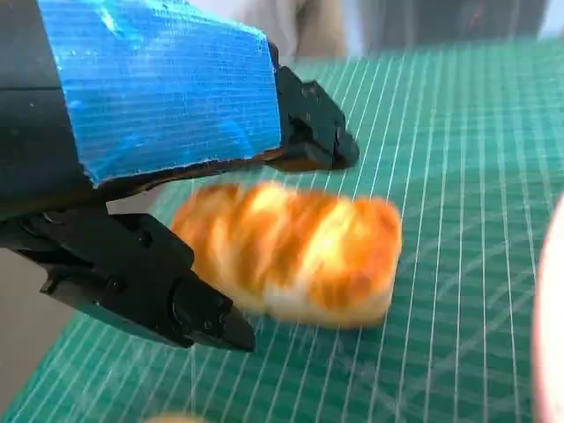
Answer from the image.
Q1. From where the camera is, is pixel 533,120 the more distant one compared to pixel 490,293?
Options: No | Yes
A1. Yes

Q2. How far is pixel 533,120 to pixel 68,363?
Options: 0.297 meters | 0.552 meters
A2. 0.297 meters

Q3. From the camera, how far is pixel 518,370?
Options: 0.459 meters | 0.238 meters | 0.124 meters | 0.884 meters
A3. 0.124 meters

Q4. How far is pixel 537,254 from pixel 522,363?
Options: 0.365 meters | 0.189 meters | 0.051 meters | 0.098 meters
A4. 0.051 meters

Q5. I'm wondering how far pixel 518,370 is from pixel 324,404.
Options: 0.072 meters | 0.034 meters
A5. 0.072 meters

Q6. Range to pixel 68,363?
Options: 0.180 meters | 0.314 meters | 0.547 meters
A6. 0.180 meters

